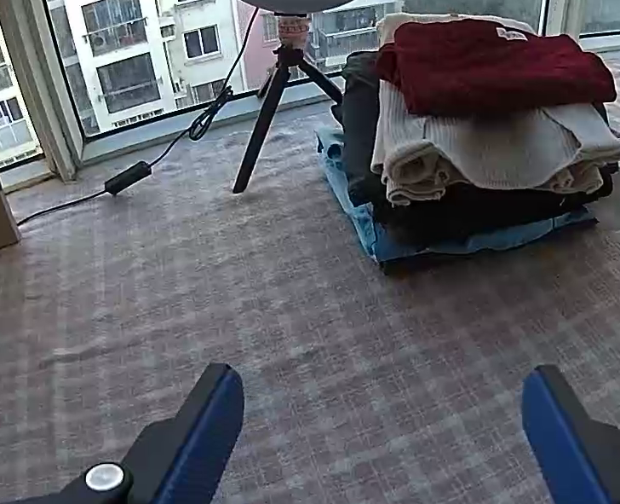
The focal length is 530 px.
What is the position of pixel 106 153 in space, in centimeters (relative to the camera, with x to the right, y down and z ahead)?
(-29.1, -13.5, 70.4)

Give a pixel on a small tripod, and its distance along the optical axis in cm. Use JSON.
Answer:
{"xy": [291, 57], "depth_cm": 59.9}

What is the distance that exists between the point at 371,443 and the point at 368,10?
646 mm

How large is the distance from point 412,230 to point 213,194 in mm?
267

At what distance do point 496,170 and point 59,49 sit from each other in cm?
59.2

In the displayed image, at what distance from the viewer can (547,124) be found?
0.412m

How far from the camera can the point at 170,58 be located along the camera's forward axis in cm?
70.5

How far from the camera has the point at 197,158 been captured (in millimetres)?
682

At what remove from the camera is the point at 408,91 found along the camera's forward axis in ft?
1.394

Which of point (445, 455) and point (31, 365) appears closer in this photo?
point (445, 455)

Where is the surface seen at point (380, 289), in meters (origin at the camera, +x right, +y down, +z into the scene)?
(0.065, 0.035, 0.491)

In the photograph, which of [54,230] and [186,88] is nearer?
[54,230]

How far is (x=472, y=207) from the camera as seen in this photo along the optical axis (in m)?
0.439

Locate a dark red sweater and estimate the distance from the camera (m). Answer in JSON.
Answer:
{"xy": [494, 66], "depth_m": 0.421}

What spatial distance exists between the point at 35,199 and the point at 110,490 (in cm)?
68.6

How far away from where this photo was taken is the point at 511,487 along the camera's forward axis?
33.8 centimetres

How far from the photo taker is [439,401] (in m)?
0.400

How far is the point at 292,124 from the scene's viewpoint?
0.724 m

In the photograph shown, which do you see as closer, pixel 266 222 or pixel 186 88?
pixel 266 222

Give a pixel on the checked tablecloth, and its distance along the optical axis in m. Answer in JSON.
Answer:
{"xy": [379, 348], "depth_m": 0.443}
